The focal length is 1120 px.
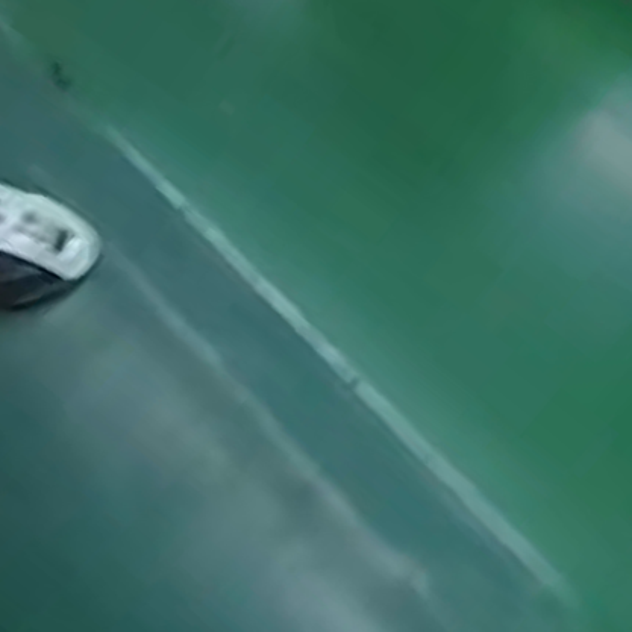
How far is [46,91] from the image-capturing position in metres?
0.766

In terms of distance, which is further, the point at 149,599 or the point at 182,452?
the point at 182,452

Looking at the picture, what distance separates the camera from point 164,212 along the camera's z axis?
704 mm

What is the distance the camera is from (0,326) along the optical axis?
0.637 m

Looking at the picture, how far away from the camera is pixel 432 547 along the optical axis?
551 mm

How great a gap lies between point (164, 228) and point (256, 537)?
22.5 centimetres

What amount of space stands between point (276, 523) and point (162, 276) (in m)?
0.182

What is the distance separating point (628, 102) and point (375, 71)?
0.249 m

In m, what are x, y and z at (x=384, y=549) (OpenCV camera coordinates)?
(0.034, 0.116, 0.553)

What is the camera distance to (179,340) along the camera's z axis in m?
0.643

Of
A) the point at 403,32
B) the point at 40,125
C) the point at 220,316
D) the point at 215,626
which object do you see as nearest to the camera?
the point at 215,626

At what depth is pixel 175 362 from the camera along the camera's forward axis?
632 mm

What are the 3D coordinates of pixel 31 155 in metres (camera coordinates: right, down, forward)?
(-0.187, -0.105, 0.741)

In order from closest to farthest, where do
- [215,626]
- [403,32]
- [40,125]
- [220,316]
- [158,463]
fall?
[215,626], [158,463], [220,316], [40,125], [403,32]

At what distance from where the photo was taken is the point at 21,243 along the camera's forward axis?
2.146 feet

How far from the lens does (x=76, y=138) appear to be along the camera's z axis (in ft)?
2.454

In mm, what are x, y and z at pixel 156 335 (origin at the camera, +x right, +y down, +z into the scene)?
(-91, 11, 644)

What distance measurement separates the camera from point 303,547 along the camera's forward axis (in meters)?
0.553

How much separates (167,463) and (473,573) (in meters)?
0.169

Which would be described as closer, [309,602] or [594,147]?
[309,602]

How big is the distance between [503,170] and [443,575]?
2.151 ft

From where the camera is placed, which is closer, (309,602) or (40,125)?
(309,602)

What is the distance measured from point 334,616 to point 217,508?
8.3 centimetres
